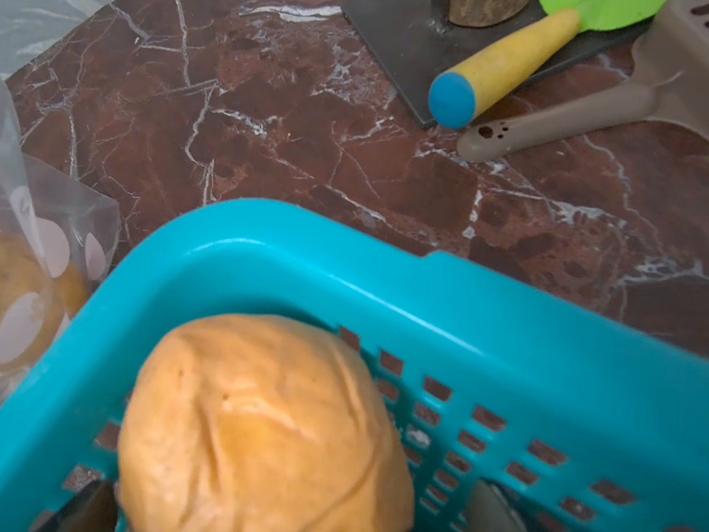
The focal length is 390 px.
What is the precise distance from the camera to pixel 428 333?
0.240 ft

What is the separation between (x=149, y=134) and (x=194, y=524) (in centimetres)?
28.1

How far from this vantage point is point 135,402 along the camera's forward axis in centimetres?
7.0

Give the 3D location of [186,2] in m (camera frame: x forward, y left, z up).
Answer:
(0.355, 0.163, 0.236)

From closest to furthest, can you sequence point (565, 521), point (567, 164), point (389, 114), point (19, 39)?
point (565, 521)
point (567, 164)
point (389, 114)
point (19, 39)

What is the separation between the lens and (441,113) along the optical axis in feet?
0.658

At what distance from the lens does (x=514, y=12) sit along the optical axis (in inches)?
10.28

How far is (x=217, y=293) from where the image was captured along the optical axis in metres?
0.089

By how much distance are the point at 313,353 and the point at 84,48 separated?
0.434m

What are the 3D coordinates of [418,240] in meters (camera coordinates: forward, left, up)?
(0.204, -0.030, 0.012)

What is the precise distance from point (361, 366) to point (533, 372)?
3.3 cm

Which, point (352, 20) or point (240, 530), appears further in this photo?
point (352, 20)

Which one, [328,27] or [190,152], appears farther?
[328,27]

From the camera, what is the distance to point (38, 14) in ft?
1.281

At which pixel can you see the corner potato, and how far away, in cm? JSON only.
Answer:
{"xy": [262, 436], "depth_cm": 6.8}

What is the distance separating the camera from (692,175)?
0.205 m

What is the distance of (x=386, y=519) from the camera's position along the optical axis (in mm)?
74

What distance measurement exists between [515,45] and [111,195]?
257 millimetres
